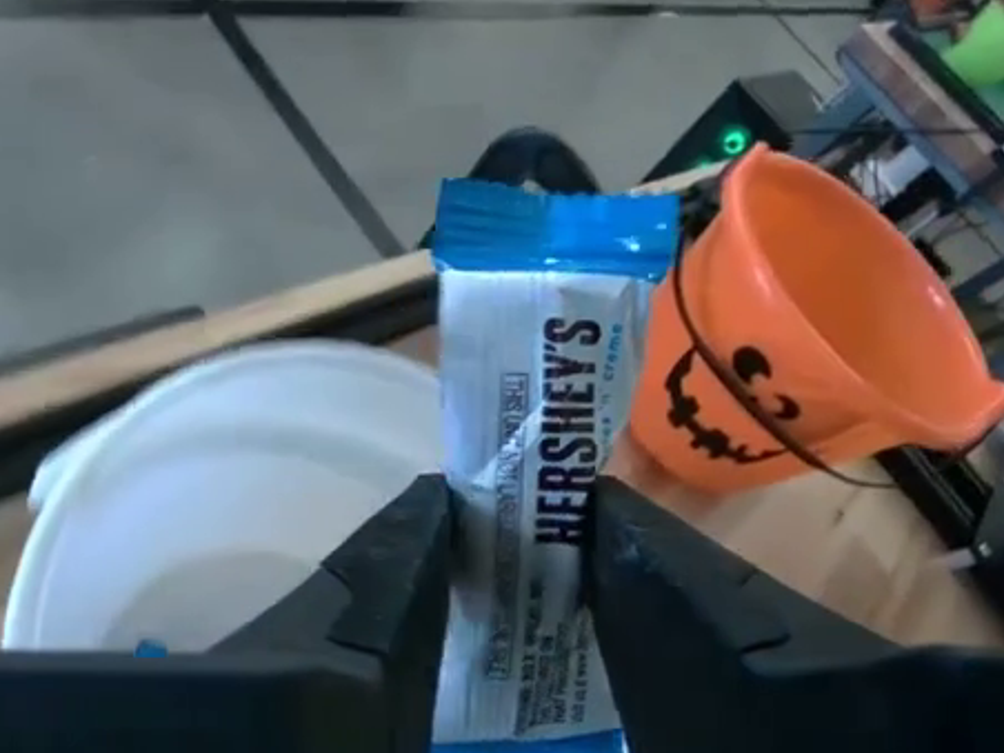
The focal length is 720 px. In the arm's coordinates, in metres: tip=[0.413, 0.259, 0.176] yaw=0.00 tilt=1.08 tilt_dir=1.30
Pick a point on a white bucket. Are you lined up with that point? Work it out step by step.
White bucket: at (223, 480)
Going straight down, the gripper lands at: (524, 513)
Offset right in the image ≈ -0.031 m
Offset up in the image ≈ 0.061 m
Image right, in the arm's axes = (cos(yaw), sin(yaw)) = (cos(0.00), sin(0.00)) = (1.000, 0.000)
Image up, in the arm's axes = (-sin(yaw), cos(yaw)) = (0.000, 1.000)
Move = offset right × image right + offset up × image up = -0.031 × (1.000, 0.000) + 0.061 × (0.000, 1.000) = (-0.031, 0.061) m
Target = tip + move = (0.413, 0.259) + (-0.031, 0.061) = (0.382, 0.320) m
Distance to move = √((-0.031)² + 0.061²) = 0.068 m
Lined up (within 0.02 m)? 0.068 ≥ 0.02, so no
